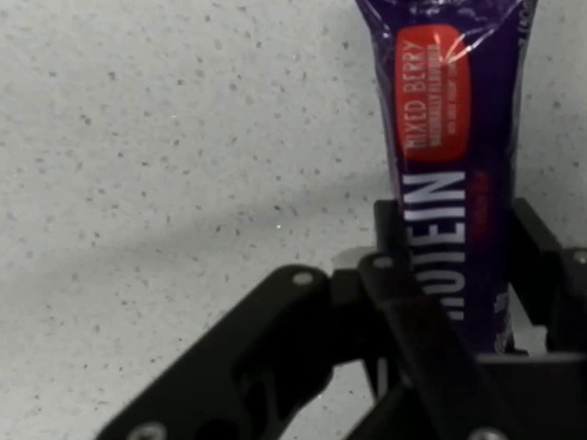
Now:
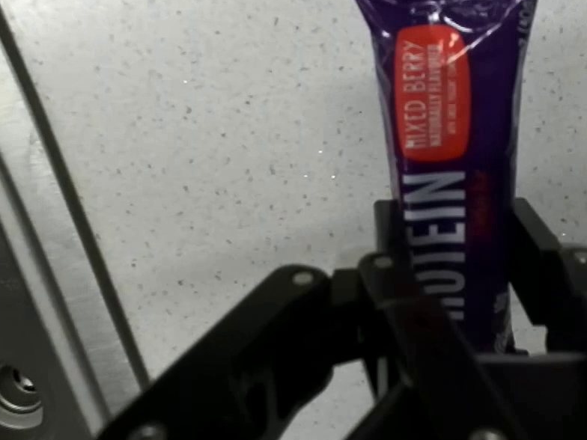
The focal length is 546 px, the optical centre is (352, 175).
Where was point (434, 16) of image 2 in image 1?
moved
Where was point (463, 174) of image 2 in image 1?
moved
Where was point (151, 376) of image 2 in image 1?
out of view
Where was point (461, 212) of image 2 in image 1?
moved
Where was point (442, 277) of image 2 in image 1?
moved
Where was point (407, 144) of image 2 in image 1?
moved
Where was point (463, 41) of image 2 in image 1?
moved
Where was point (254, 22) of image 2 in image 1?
out of view
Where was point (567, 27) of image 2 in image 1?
out of view
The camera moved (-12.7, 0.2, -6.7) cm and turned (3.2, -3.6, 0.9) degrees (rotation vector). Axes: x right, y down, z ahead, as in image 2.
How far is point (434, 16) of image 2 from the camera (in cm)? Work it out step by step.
Same point in image 1: it moved, so can't triangulate
Estimated depth ≈ 12.7 cm
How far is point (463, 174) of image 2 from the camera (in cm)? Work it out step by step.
Same point in image 1: it moved, so can't triangulate
Estimated depth ≈ 14.2 cm
